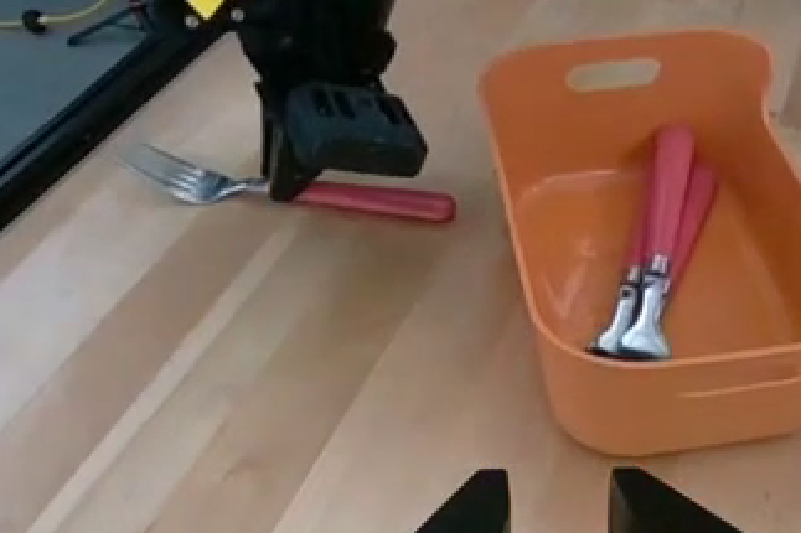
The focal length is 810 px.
the orange tray seen at column 722, row 390 approach depth from the fingertips: 17 cm.
lateral move to align with the orange tray seen at column 722, row 390: Right: 8 cm.
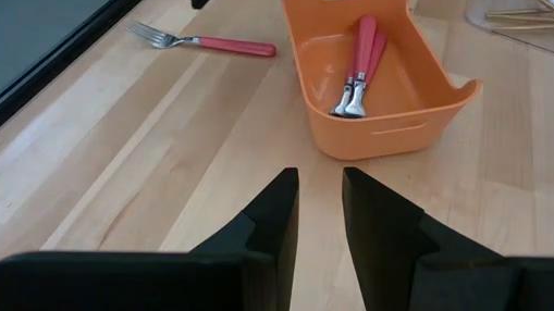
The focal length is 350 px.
the orange tray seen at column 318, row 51 approach depth from the fingertips: 33 cm.
